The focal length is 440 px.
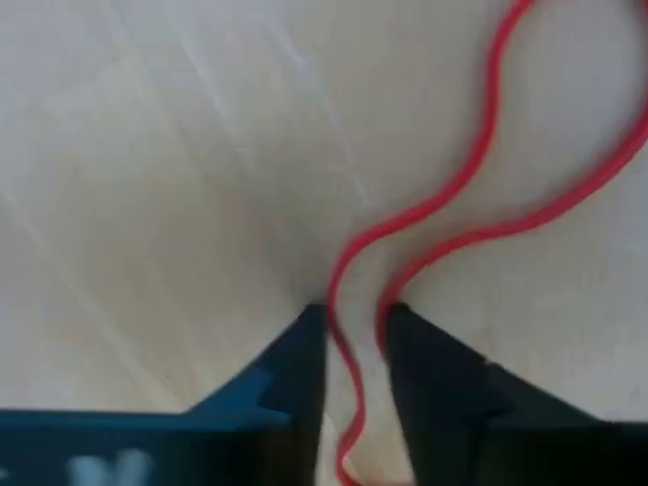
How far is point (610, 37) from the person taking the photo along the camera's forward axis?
7.4cm

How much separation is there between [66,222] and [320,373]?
2.48 inches

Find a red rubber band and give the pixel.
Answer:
[496, 232]

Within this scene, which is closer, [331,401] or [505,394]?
[505,394]

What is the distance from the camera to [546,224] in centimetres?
8.8

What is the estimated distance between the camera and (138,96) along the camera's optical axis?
0.080 meters

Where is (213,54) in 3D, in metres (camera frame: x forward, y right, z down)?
(0.076, -0.020, -0.033)

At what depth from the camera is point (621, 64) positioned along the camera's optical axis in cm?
7.6

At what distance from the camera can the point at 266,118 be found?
81 mm

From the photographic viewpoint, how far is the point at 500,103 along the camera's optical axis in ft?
0.258

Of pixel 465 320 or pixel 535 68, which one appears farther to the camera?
pixel 465 320

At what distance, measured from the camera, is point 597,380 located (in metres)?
0.104

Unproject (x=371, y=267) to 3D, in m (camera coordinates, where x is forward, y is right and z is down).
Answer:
(0.094, 0.010, 0.005)

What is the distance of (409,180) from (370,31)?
0.027m

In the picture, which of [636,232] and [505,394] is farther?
[636,232]

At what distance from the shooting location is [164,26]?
0.245 feet
